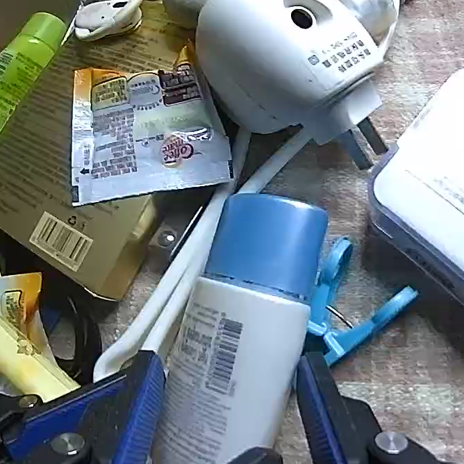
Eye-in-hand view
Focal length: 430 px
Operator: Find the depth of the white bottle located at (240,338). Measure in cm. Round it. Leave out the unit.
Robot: 11
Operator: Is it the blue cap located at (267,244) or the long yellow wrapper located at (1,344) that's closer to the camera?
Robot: blue cap
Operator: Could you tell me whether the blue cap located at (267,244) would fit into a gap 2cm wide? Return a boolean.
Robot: false
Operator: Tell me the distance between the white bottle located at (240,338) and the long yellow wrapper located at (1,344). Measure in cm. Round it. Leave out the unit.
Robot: 10
